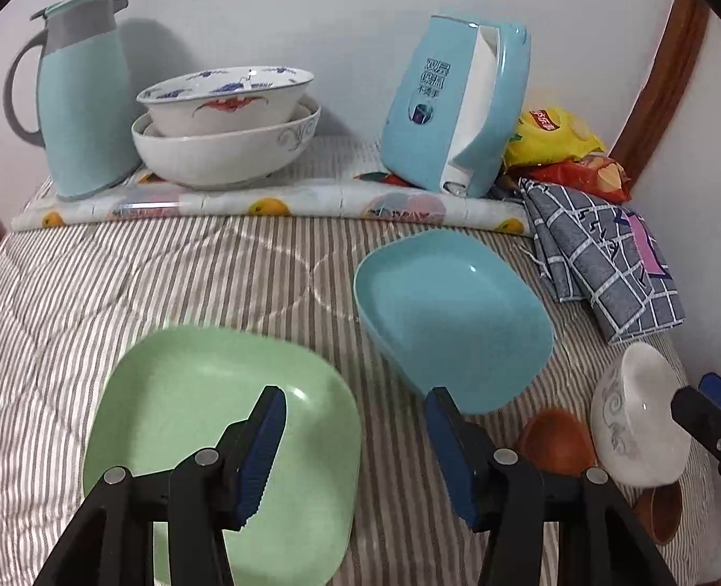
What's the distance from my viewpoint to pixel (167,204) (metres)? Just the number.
0.251
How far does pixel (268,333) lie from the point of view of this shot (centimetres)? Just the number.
21.4
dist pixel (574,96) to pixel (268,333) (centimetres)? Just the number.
58.2
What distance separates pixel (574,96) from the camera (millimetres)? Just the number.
385
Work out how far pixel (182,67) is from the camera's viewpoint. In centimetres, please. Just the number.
29.7
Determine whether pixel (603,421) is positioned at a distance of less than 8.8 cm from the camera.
no
